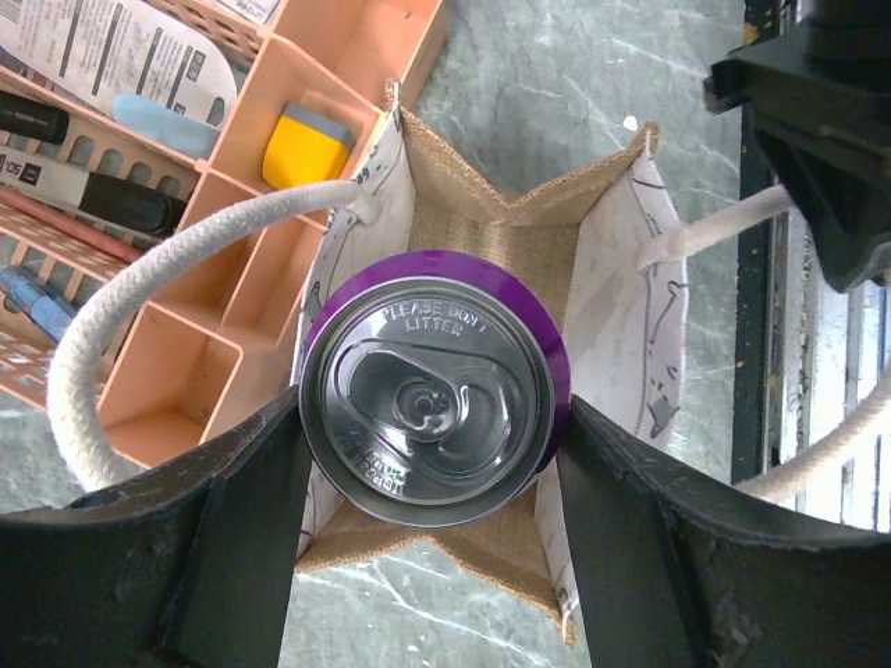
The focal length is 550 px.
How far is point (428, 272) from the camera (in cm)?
11.5
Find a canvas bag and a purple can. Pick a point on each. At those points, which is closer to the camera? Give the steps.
Canvas bag: pixel (567, 237), depth ≈ 36.1 cm
Purple can: pixel (435, 382), depth ≈ 11.6 cm
Depths: 11.6 < 36.1
Answer: purple can
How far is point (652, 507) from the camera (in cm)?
8.0
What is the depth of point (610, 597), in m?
0.09
